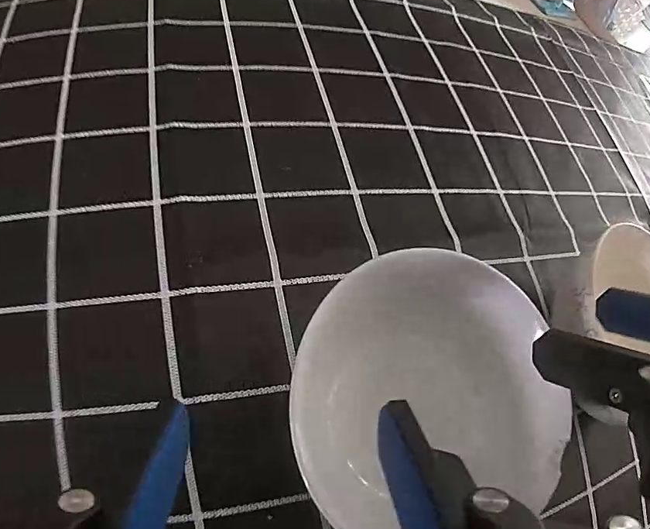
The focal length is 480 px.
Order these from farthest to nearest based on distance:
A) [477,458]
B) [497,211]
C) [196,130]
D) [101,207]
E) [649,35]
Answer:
[649,35]
[497,211]
[196,130]
[101,207]
[477,458]

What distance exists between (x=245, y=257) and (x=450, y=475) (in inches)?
5.95

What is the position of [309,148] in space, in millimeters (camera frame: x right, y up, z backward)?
(-8, 63, -253)

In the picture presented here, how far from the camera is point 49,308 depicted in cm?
17.7

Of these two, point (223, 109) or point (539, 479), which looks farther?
point (223, 109)

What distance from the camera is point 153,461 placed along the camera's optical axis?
0.086 m

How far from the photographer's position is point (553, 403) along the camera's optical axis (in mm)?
171

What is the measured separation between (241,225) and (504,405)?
0.475 ft

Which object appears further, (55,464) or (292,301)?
(292,301)

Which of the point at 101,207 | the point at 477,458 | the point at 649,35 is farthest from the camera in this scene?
the point at 649,35

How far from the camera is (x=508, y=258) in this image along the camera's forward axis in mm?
263

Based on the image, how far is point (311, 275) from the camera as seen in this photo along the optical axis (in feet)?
0.724

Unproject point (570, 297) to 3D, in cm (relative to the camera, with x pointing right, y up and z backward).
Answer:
(12.1, -1.5, -21.0)

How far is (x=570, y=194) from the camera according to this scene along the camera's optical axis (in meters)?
0.310

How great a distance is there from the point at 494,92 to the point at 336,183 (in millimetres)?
177

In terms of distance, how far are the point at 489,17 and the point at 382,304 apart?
36.0 centimetres

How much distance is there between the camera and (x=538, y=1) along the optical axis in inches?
57.75

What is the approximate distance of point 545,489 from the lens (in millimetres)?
151

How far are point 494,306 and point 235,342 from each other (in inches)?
4.31

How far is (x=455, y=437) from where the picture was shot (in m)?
0.189

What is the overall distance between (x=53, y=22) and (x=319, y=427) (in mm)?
294

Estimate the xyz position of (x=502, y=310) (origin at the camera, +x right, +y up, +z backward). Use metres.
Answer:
(0.073, -0.018, -0.185)
